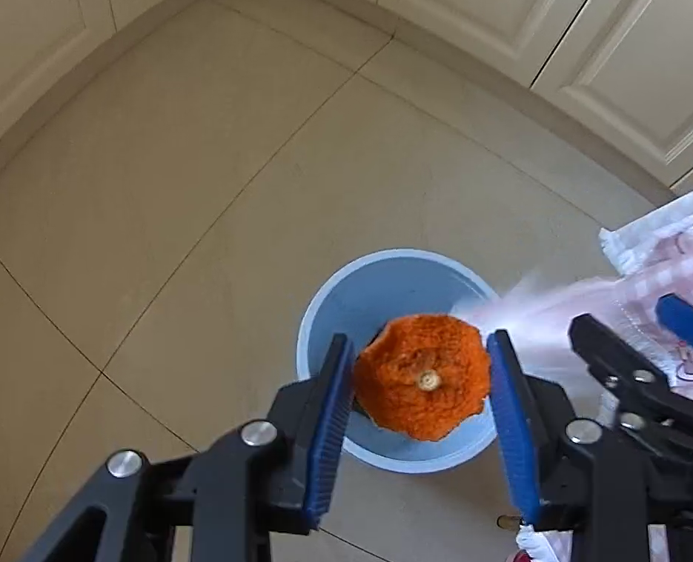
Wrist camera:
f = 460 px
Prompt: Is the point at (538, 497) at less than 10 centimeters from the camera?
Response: Yes.

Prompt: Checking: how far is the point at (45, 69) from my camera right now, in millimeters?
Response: About 675 millimeters.

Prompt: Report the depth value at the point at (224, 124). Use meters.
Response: That's 0.83 meters.

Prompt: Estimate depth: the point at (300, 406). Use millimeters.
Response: Approximately 93 millimeters.

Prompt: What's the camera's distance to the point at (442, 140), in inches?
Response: Roughly 35 inches.

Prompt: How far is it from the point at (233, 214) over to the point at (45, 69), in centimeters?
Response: Approximately 50 centimeters.

